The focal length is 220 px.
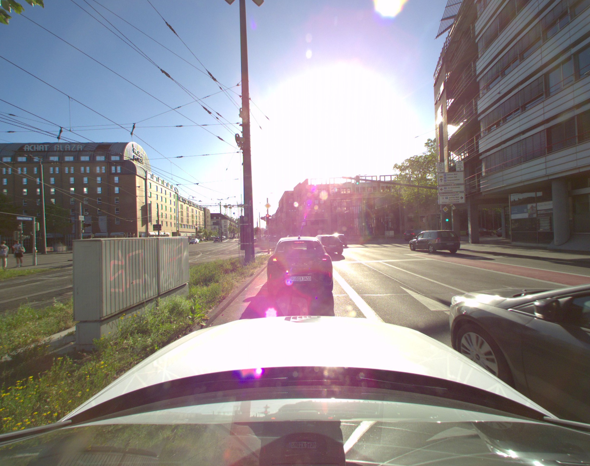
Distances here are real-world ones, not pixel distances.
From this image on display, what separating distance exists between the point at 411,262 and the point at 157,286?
10.7 metres

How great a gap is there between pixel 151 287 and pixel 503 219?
120ft

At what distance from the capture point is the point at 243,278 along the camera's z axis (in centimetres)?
733

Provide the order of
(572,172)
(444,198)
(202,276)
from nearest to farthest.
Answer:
1. (202,276)
2. (572,172)
3. (444,198)

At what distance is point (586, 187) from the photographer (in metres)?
11.9

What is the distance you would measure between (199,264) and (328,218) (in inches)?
2522

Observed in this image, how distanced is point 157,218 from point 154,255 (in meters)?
70.7

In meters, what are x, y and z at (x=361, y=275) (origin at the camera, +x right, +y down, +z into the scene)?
(2.38, 1.50, 7.89)

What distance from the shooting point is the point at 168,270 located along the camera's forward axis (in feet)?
15.0

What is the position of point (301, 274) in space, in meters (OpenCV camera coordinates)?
(0.15, 0.97, 5.29)

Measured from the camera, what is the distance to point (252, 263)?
10764 millimetres

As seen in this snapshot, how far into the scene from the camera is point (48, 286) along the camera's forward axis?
344 inches

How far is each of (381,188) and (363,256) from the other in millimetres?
65587

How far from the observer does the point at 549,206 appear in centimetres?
1490

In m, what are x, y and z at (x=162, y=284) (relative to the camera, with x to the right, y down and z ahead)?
(-2.54, 0.99, 4.33)

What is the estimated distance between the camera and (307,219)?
75880 mm

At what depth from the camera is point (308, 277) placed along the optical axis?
216 inches

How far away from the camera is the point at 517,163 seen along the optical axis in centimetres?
1496

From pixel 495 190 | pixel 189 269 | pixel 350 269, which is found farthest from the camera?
pixel 495 190

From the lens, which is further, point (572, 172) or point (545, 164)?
point (545, 164)

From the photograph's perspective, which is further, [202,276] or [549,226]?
[549,226]

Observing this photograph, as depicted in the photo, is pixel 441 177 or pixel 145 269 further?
pixel 441 177

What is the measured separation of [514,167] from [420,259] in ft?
35.0
